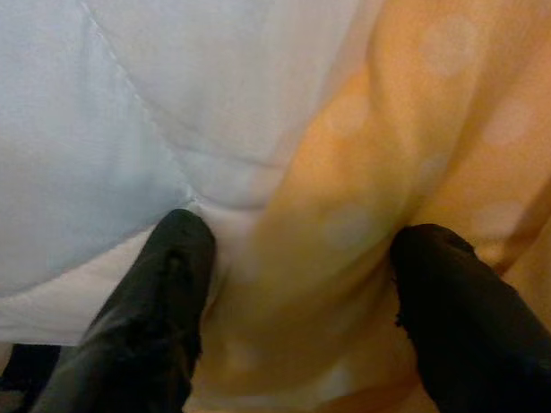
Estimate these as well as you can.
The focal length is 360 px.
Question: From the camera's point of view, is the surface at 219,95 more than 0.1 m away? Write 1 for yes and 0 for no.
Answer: 0

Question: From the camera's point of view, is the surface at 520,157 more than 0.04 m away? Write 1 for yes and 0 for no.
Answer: 1

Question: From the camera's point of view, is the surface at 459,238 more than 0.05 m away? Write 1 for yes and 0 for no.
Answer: 1

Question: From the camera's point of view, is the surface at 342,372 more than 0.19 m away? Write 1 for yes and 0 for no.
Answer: 0

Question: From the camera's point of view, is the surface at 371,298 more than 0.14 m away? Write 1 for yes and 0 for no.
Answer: 0

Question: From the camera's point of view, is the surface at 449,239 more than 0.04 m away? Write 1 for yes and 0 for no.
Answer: 1

